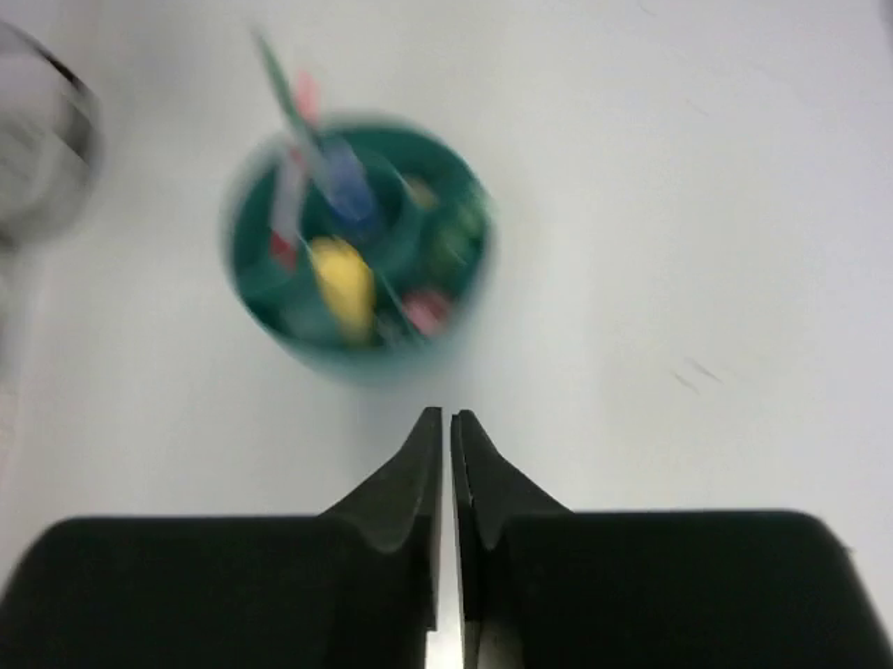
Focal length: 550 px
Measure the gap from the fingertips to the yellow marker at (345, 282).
12.5 cm
